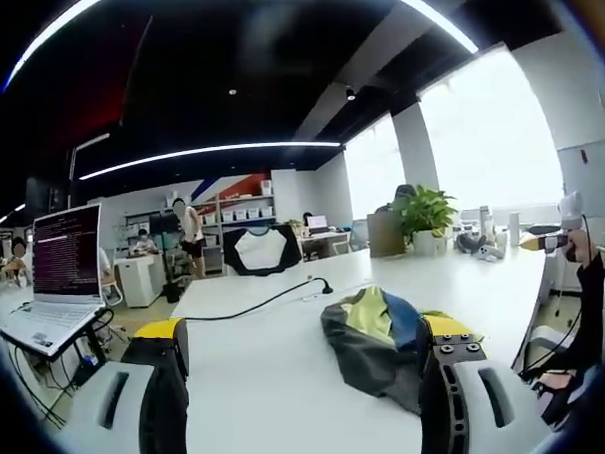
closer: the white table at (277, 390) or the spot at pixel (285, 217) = The white table at (277, 390)
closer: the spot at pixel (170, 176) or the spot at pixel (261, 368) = The spot at pixel (261, 368)
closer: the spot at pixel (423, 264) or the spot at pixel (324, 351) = The spot at pixel (324, 351)
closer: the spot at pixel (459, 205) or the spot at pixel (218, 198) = The spot at pixel (459, 205)
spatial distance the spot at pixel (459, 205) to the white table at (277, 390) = 9.4 ft
